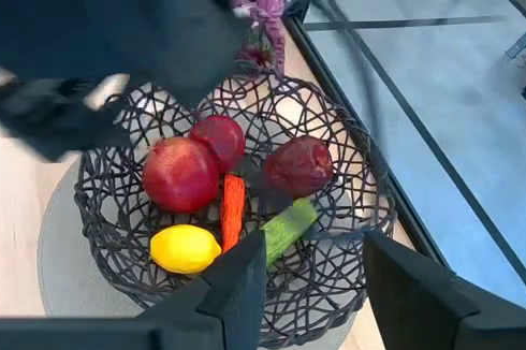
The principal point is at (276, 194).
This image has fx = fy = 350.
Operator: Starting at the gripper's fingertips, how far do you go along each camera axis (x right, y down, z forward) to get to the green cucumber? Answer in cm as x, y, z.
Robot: (0.2, 2.4, 28.4)
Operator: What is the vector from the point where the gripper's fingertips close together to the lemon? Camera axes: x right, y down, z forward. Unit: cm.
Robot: (-10.2, 3.9, 24.0)
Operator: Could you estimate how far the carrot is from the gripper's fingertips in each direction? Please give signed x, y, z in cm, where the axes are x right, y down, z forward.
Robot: (-5.9, 0.3, 28.4)
